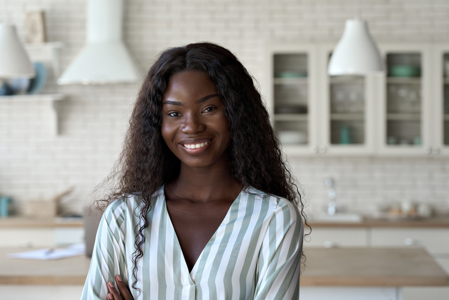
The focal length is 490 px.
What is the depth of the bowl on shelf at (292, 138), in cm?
436.7
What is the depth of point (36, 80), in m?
4.699
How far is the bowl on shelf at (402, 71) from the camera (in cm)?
430.5
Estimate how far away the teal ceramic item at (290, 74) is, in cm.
437.9
